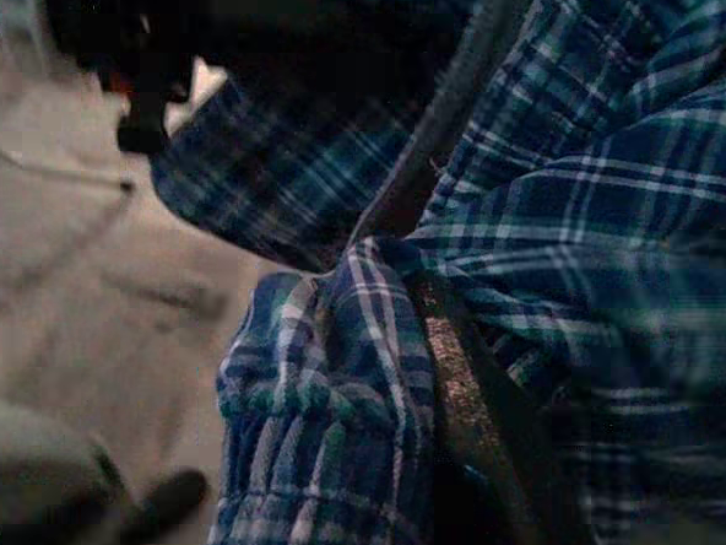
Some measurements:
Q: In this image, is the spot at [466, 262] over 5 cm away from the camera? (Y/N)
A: Y.
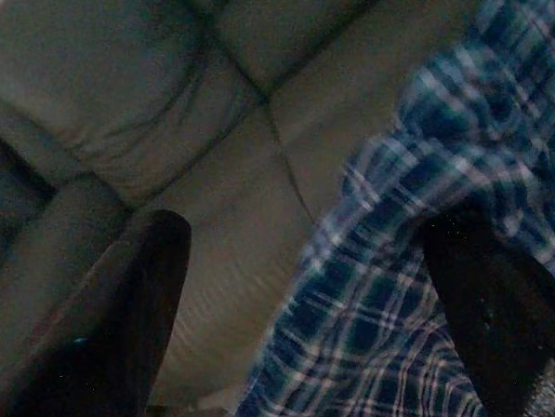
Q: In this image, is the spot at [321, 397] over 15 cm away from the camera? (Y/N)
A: N.
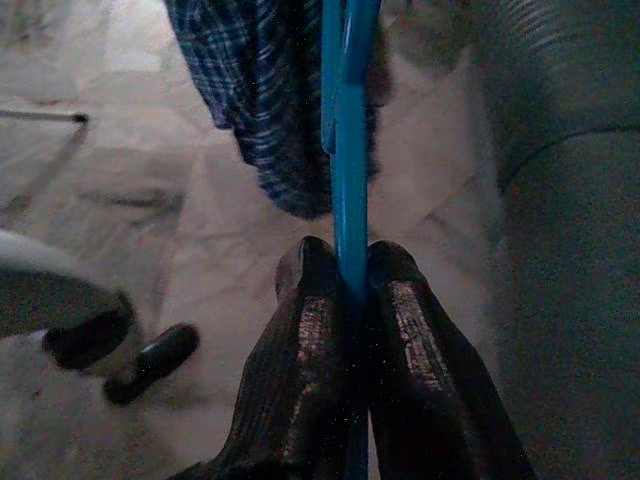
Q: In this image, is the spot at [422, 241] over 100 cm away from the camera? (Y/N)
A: N.
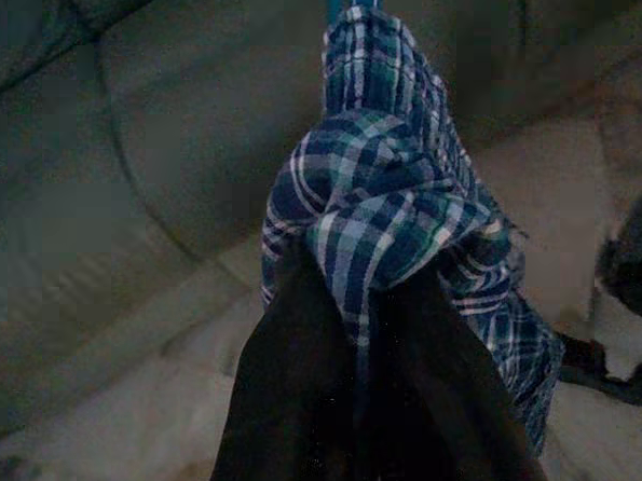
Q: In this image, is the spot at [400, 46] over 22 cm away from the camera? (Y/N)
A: N.
